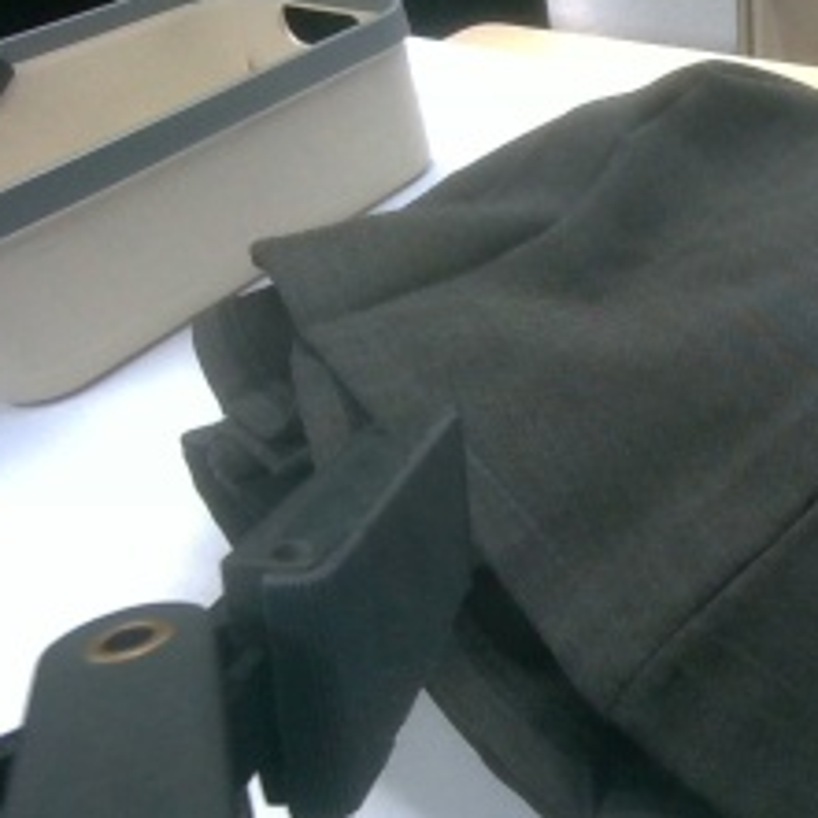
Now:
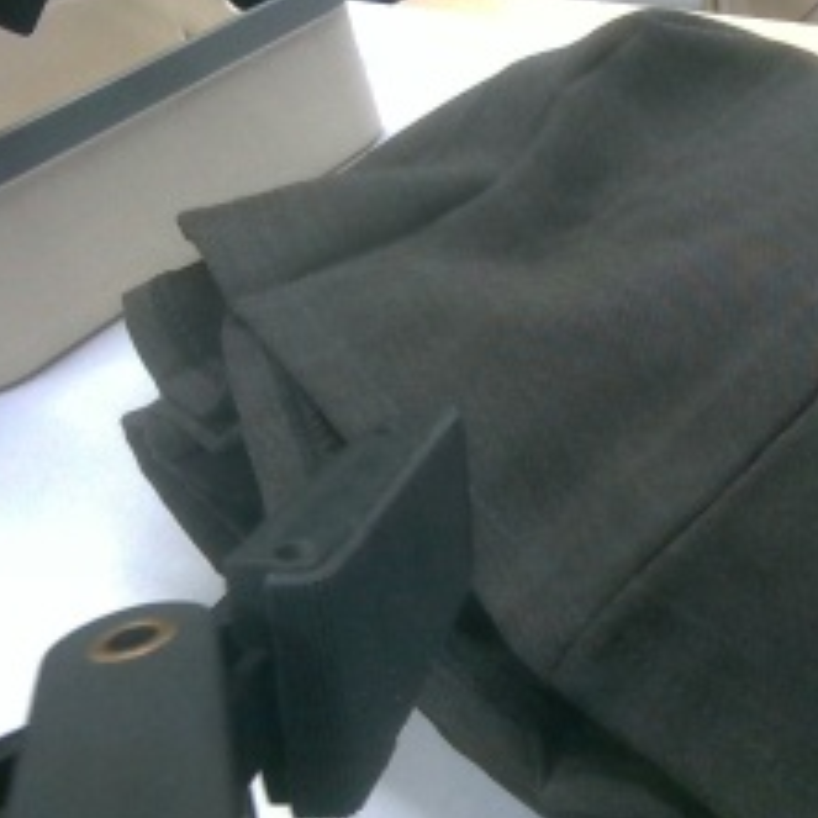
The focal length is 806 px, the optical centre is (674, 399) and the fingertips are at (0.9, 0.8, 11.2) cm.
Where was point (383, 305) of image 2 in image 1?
[448, 338]
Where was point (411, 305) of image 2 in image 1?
[476, 339]
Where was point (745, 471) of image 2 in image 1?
[802, 516]
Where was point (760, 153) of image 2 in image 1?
[816, 203]
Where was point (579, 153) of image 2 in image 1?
[639, 197]
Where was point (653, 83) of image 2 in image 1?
[712, 132]
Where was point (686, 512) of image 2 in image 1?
[744, 554]
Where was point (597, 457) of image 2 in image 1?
[656, 495]
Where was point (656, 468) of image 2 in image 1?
[715, 509]
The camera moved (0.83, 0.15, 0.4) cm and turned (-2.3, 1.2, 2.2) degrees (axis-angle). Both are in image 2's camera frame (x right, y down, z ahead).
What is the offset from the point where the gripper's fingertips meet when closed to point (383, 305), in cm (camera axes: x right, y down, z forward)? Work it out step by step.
In image 1: (448, 338)
Lens distortion: small
With the camera's turn undone = (448, 338) rotated by (2.3, -1.2, -2.2) degrees = (426, 314)
Disparity in x = 426 - 383 = 43 px
Pixels from centre = 426 - 674 = -248 px
Depth = (focal length · move right - pixels from centre · move ahead) / disparity = (806 · 0.83 - (-248) · 0.4) / 43 = (668.98 - (-99.2)) / 43 = 768.18 / 43 = 17.9 cm
Right of the camera = (x - centre x) · depth / focal length = (383 - 674) · 17.9 / 806 = -6.5 cm
Down from the camera = (y - centre y) · depth / focal length = (305 - 399) · 17.9 / 806 = -2.1 cm
Offset = (right, down, depth) - fingertips = (-6.5, -2.1, 17.9) - (0.9, 0.8, 11.2) = (-7.4, -2.9, 6.7) cm
Between the fingers? no
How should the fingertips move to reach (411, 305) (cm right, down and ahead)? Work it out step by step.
In image 1: (476, 339)
Lens distortion: small
With the camera's turn undone = (476, 339) rotated by (2.3, -1.2, -2.2) degrees = (454, 314)
Disparity in x = 454 - 411 = 43 px
Pixels from centre = 454 - 674 = -220 px
Depth = (focal length · move right - pixels from centre · move ahead) / disparity = (806 · 0.83 - (-220) · 0.4) / 43 = (668.98 - (-88)) / 43 = 756.98 / 43 = 17.6 cm
Right of the camera = (x - centre x) · depth / focal length = (411 - 674) · 17.6 / 806 = -5.7 cm
Down from the camera = (y - centre y) · depth / focal length = (305 - 399) · 17.6 / 806 = -2.1 cm
Offset = (right, down, depth) - fingertips = (-5.7, -2.1, 17.6) - (0.9, 0.8, 11.2) = (-6.6, -2.9, 6.4) cm
Between the fingers? no
